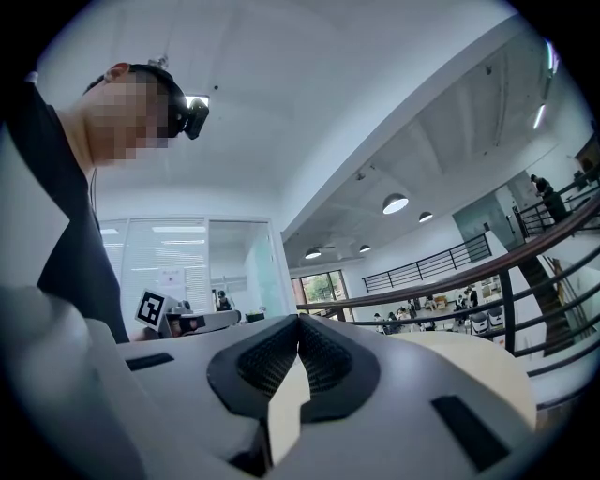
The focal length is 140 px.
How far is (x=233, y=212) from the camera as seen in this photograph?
81.00 inches

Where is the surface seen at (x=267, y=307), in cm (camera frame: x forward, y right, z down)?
(238.1, -56.2, 113.2)

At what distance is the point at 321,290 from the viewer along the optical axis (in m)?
6.302

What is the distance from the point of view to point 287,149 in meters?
2.221

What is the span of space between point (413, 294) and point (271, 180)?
2770mm

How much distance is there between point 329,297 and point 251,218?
18.214ft

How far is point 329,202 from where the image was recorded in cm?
432.1

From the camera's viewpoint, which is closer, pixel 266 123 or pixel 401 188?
pixel 266 123

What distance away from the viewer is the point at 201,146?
181.6cm

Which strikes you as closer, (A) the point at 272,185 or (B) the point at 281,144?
(B) the point at 281,144

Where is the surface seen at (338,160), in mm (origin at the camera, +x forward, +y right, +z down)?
(1255, 393, -820)

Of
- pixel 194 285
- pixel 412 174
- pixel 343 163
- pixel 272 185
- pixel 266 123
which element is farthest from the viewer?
pixel 412 174

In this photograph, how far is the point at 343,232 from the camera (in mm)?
6178

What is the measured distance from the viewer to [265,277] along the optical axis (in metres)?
2.352

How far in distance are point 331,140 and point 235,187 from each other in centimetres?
170.6

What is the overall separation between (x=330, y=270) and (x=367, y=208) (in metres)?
3.260

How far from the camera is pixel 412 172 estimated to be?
3.580 meters

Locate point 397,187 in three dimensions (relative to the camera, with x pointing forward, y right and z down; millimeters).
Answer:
(4274, 3531, -1997)

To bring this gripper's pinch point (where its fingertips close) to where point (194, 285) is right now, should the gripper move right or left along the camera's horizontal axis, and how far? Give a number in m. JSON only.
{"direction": "left", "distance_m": 1.233}

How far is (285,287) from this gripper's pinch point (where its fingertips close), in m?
1.974

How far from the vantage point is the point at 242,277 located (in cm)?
418.0

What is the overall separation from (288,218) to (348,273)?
562.0 cm

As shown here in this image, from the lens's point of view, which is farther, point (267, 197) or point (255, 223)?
point (267, 197)

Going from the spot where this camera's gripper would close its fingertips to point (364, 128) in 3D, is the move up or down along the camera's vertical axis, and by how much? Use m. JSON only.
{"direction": "up", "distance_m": 1.056}

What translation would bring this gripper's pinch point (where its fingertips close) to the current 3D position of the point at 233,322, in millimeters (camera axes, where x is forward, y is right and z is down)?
(130, -117, 96)

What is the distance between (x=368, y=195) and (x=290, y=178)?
3.413m

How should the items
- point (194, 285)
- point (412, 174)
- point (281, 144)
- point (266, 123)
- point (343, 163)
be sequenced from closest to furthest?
point (343, 163) < point (194, 285) < point (266, 123) < point (281, 144) < point (412, 174)
